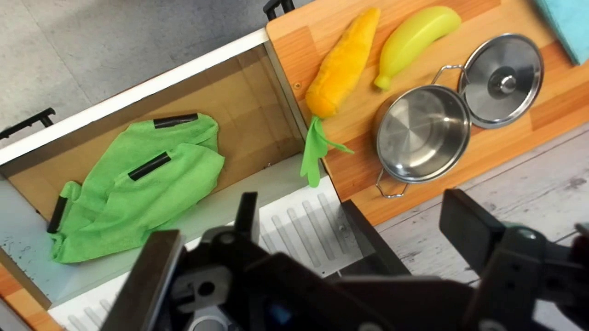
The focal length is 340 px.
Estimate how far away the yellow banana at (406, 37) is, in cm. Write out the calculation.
Actual span ≈ 3.3 cm
Edge pixels: (397, 27), (420, 53)
Span in the image = √((420 - 397)² + (53 - 27)²) = 35 px
Distance from the camera = focal length × actual span / span in the image = 340 × 3.3 / 35 = 32.1 cm
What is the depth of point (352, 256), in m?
0.394
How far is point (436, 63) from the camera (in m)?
0.339
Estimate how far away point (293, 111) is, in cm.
39.9
